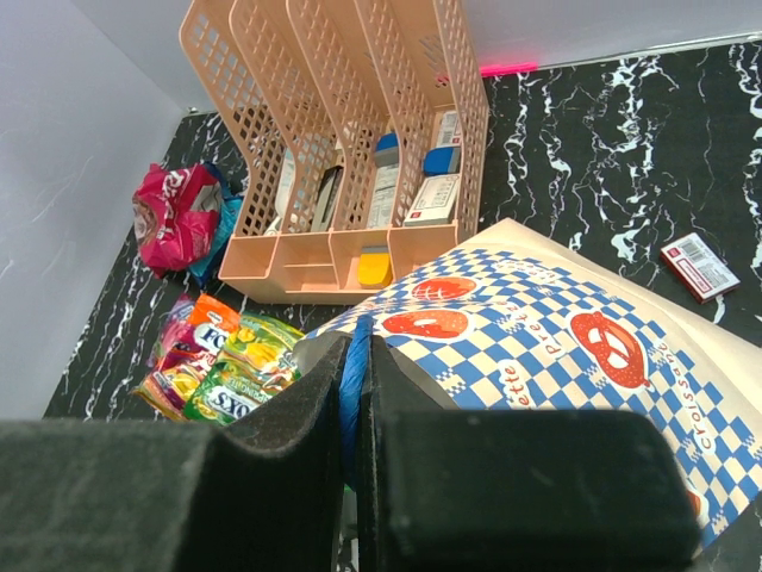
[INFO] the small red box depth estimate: 47.6 cm
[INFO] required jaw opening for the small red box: 4.1 cm
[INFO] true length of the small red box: 7.0 cm
